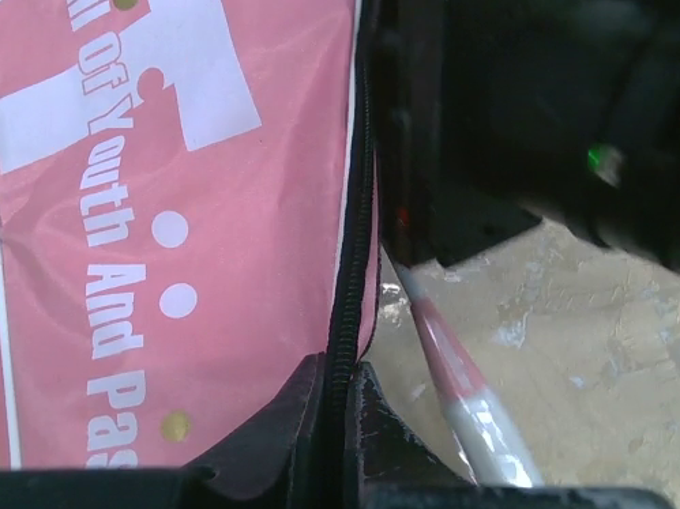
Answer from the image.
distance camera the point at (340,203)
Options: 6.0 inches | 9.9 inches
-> 6.0 inches
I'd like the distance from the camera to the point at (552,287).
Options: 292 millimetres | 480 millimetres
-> 292 millimetres
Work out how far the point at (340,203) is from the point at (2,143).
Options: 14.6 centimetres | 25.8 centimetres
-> 14.6 centimetres
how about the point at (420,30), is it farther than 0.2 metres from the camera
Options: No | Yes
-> No
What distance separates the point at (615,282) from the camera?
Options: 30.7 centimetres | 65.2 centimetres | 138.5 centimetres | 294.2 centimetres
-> 30.7 centimetres
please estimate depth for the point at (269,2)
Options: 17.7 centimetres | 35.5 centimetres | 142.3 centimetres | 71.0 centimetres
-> 17.7 centimetres
